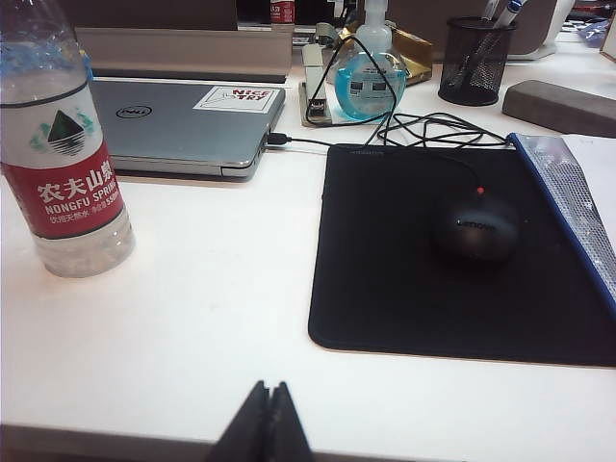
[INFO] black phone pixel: Can't see any black phone
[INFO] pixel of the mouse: (474,228)
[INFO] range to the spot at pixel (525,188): 42.0 cm
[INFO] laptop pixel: (178,124)
